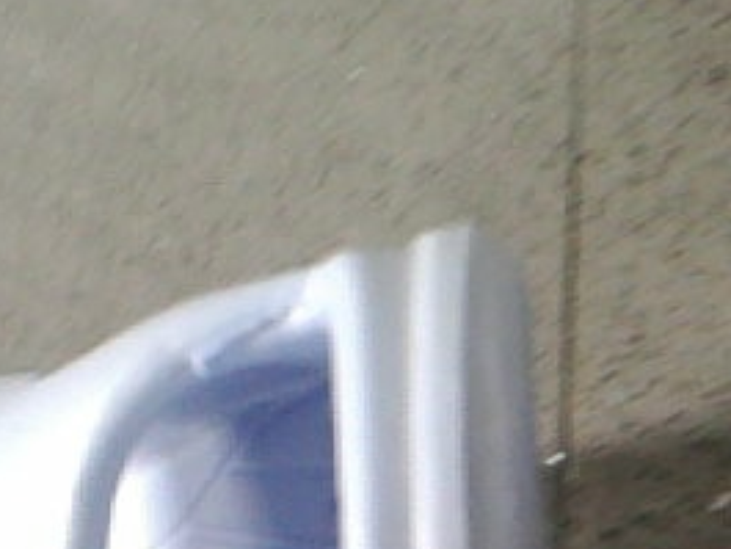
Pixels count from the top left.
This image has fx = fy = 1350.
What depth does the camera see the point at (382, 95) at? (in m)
0.429m.
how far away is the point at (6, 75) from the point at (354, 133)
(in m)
0.322m.
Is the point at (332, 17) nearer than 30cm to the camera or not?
No.
